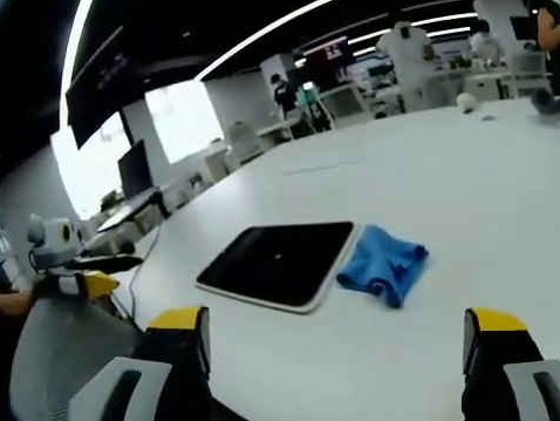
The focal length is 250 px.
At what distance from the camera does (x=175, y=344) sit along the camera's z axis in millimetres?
77

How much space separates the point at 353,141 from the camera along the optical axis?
84.6 centimetres

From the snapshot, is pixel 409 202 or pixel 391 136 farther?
pixel 391 136

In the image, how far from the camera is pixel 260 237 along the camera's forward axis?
424mm

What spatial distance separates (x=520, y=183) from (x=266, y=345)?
0.398 metres

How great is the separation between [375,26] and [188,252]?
20.011 ft

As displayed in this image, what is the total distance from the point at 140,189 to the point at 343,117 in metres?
1.833

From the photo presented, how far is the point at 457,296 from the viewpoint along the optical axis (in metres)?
0.164

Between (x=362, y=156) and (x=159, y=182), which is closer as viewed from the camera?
(x=362, y=156)

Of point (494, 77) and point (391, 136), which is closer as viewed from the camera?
point (391, 136)

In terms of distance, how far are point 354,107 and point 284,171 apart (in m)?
1.604

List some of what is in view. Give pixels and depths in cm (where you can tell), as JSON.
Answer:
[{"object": "cloth", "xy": [383, 262], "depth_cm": 21.4}, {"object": "mirror", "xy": [274, 262]}]

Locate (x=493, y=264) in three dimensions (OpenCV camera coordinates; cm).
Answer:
(19.8, 5.5, 16.6)

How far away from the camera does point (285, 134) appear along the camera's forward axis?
448.7 centimetres

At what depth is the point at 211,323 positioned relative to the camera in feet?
0.922

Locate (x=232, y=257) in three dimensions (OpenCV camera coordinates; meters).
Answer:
(-0.080, 0.077, 0.400)

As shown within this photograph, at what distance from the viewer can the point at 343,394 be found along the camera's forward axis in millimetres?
142

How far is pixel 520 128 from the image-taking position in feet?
1.219
